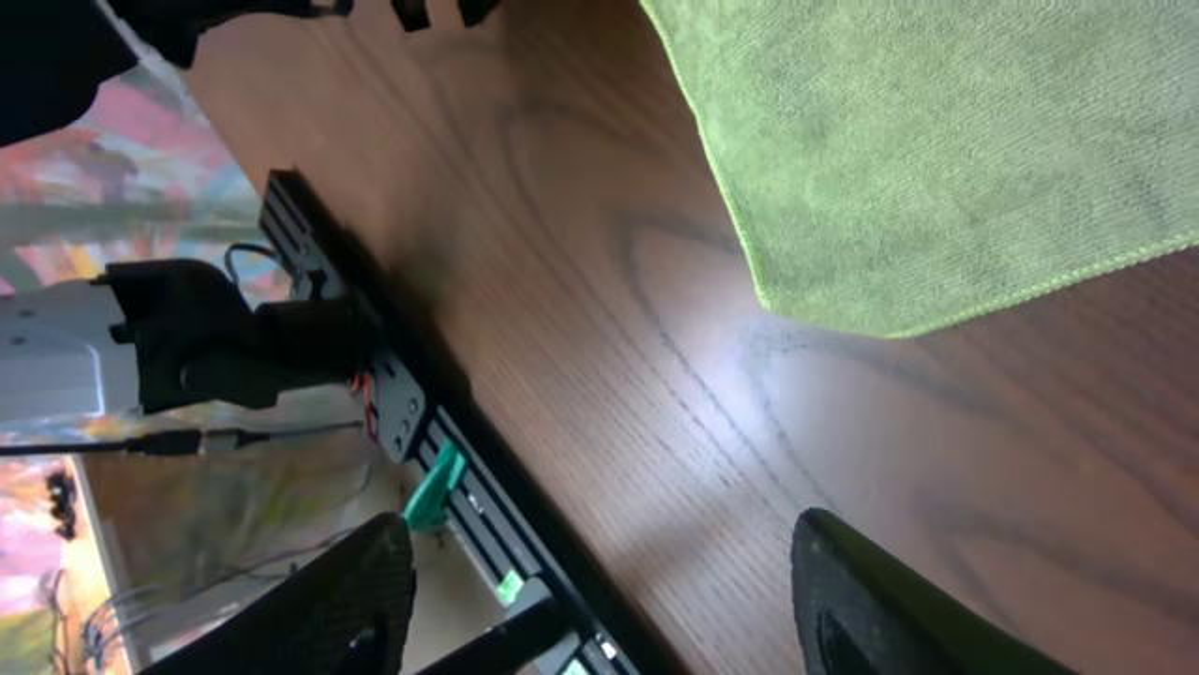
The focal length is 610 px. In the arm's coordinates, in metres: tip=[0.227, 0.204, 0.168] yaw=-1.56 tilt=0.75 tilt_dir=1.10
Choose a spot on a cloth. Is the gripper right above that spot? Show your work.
Cloth: pixel (937, 152)
Spot straight below the gripper: (895, 390)
Offset right in the image ≈ 0.010 m
Offset up in the image ≈ 0.088 m
Image right, in the arm's axes = (cos(yaw), sin(yaw)) = (cos(-1.56), sin(-1.56)) = (0.011, -1.000)
Image up, in the arm's axes = (-sin(yaw), cos(yaw)) = (1.000, 0.011)
Move = offset right * image right + offset up * image up = 0.010 * (0.011, -1.000) + 0.088 * (1.000, 0.011) = (0.088, -0.009) m
Goal = tip + move = (0.227, 0.204) + (0.088, -0.009) = (0.315, 0.195) m
Length of the move = sqrt(0.088^2 + (-0.009)^2) = 0.088 m
Lined up (within 0.02 m)? 0.088 >= 0.02, so no
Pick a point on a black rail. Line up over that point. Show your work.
Black rail: pixel (405, 413)
Spot straight below the gripper: (895, 390)
Offset right in the image ≈ -0.296 m
Offset up in the image ≈ -0.051 m
Image right, in the arm's axes = (cos(yaw), sin(yaw)) = (cos(-1.56), sin(-1.56)) = (0.011, -1.000)
Image up, in the arm's axes = (-sin(yaw), cos(yaw)) = (1.000, 0.011)
Move = offset right * image right + offset up * image up = -0.296 * (0.011, -1.000) + (-0.051) * (1.000, 0.011) = (-0.054, 0.295) m
Goal = tip + move = (0.227, 0.204) + (-0.054, 0.295) = (0.173, 0.499) m
Length of the move = sqrt((-0.054)^2 + 0.295^2) = 0.300 m
Lined up already (within 0.02 m)? 0.300 >= 0.02, so no
